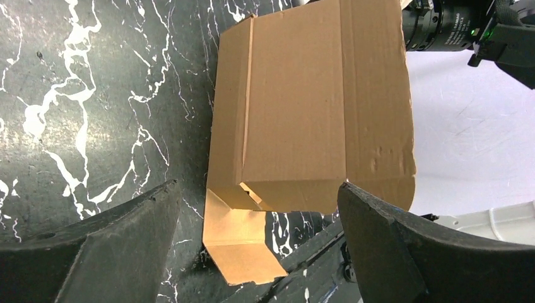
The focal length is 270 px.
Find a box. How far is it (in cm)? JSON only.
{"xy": [313, 124], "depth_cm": 21.9}
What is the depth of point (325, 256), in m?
0.44
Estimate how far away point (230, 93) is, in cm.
27.4
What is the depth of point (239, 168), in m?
0.24
